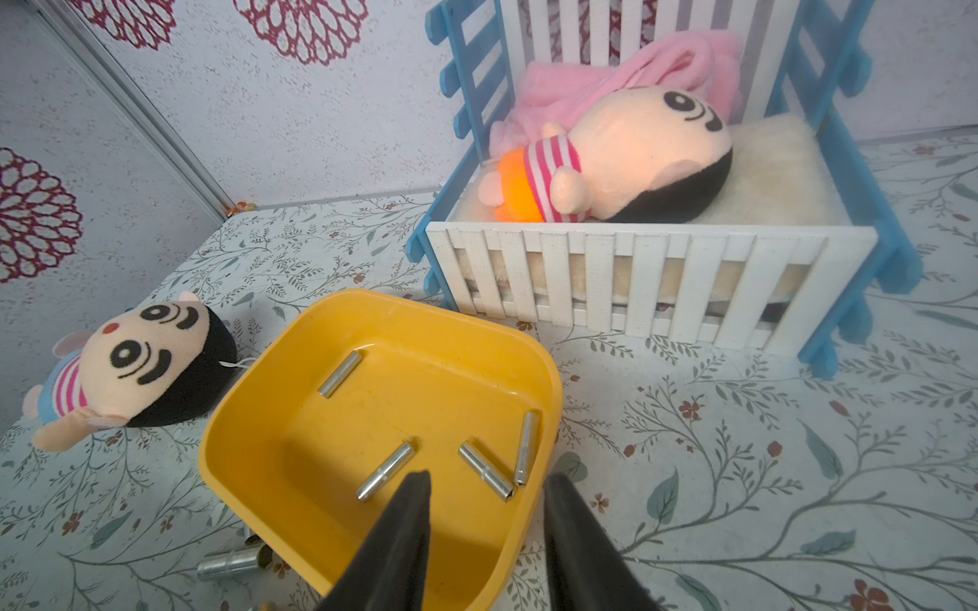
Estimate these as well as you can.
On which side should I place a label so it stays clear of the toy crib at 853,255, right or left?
left
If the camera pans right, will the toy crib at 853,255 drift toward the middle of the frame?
yes
